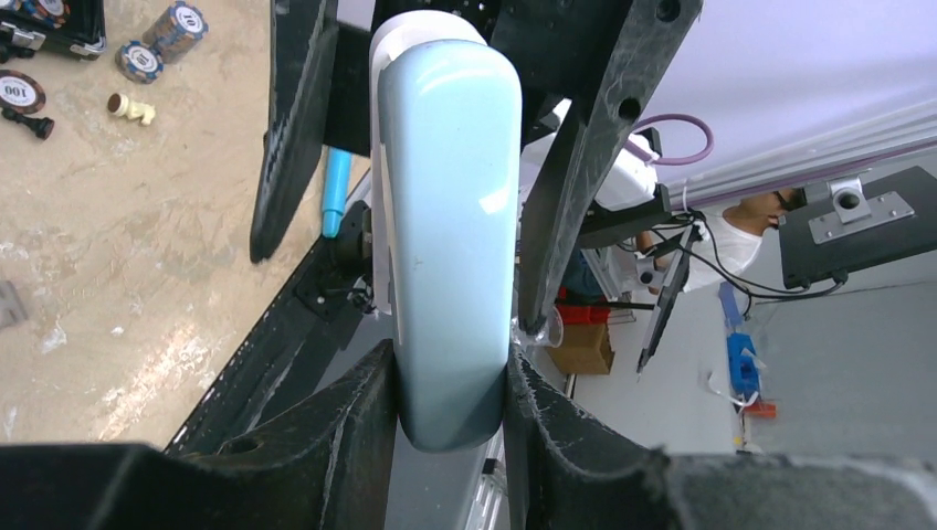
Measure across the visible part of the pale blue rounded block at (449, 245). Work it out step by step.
Actual size ≈ 2.8 cm
Endpoints: (390, 245), (514, 245)
Size in pixels = 514 - 390 = 124 px
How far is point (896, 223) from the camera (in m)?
0.638
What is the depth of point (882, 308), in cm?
270.3
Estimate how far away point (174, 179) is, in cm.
52.7
